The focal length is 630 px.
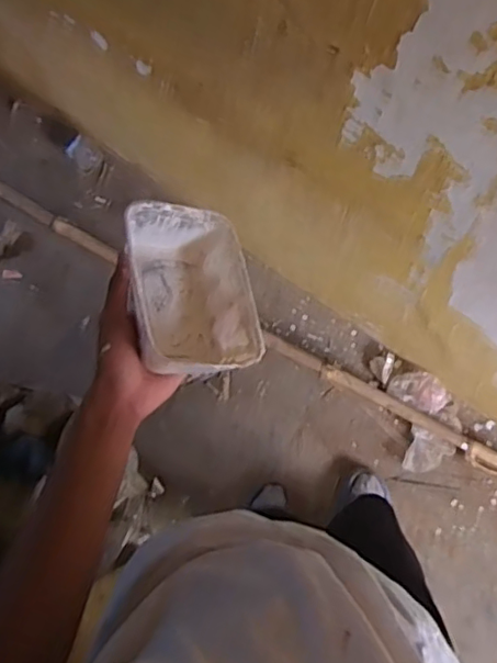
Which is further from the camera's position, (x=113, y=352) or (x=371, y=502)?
(x=371, y=502)

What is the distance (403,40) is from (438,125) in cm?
12.2

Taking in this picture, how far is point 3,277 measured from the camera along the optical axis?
5.446 feet

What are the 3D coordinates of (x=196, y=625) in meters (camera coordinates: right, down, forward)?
(-0.033, 0.196, 0.446)

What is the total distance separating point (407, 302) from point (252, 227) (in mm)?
479

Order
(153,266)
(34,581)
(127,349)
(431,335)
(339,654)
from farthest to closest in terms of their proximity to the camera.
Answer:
(431,335), (153,266), (127,349), (34,581), (339,654)

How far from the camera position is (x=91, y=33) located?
1107mm

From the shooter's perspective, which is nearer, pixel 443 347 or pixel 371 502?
pixel 371 502

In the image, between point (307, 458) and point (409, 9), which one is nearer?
point (409, 9)

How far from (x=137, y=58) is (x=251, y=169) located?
292 millimetres

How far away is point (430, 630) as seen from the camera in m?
0.611

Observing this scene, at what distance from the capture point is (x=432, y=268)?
102.1 cm

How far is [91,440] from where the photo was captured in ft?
1.803

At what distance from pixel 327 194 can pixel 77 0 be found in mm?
550

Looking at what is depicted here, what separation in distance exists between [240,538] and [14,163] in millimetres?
1458

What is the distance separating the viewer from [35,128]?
172.8 centimetres

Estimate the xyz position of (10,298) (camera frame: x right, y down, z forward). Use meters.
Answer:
(-0.611, -0.093, 1.660)

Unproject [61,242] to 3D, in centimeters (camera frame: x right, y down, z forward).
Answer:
(-48.4, -23.9, 165.6)

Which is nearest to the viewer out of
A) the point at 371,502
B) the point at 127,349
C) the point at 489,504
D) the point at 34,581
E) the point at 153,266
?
the point at 34,581

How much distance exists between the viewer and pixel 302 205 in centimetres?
115.2

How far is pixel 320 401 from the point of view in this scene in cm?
155.9

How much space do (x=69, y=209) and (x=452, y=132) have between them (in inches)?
49.92

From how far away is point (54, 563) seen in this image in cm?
52.4
